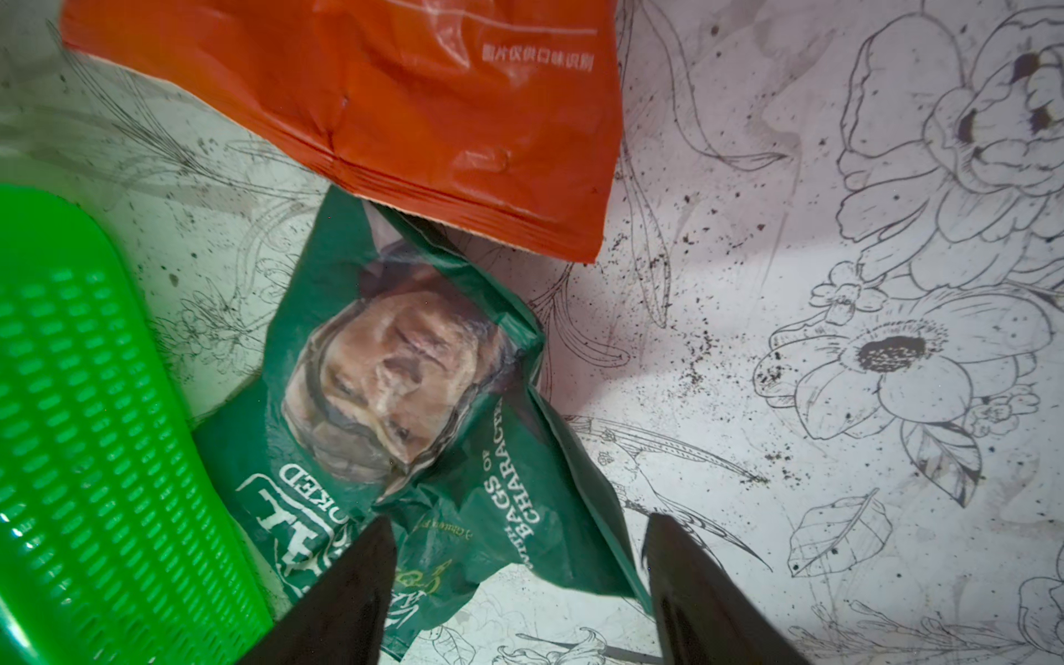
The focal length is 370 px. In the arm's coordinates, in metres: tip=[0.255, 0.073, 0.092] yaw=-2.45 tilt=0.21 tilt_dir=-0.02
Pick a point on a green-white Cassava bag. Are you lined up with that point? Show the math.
Green-white Cassava bag: pixel (393, 417)
Going straight down, the gripper lands at: (555, 377)
Error right in the picture ≈ -0.060 m
Error up in the picture ≈ -0.001 m
Picture right, in the arm's axes = (cos(yaw), sin(yaw)) = (cos(-2.45), sin(-2.45)) = (-0.770, -0.638)
Picture up, in the arm's axes = (-sin(yaw), cos(yaw)) = (0.638, -0.770)
Move = error right * picture right + error up * picture up = -0.060 * (-0.770, -0.638) + (-0.001) * (0.638, -0.770) = (0.046, 0.039) m
Target = tip + move = (0.255, 0.073) + (0.046, 0.039) = (0.301, 0.112) m
Length of the move = sqrt(0.046^2 + 0.039^2) = 0.060 m
Lined up (within 0.02 m)? 0.060 >= 0.02, so no
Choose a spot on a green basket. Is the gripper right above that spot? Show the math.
Green basket: pixel (127, 576)
Going straight down, the gripper lands at: (555, 377)
Error right in the picture ≈ -0.195 m
Error up in the picture ≈ -0.085 m
Picture right, in the arm's axes = (cos(yaw), sin(yaw)) = (cos(-2.45), sin(-2.45)) = (-0.770, -0.638)
Picture up, in the arm's axes = (-sin(yaw), cos(yaw)) = (0.638, -0.770)
Move = error right * picture right + error up * picture up = -0.195 * (-0.770, -0.638) + (-0.085) * (0.638, -0.770) = (0.096, 0.190) m
Target = tip + move = (0.255, 0.073) + (0.096, 0.190) = (0.351, 0.263) m
Length of the move = sqrt(0.096^2 + 0.190^2) = 0.213 m
Lined up (within 0.02 m)? 0.213 >= 0.02, so no
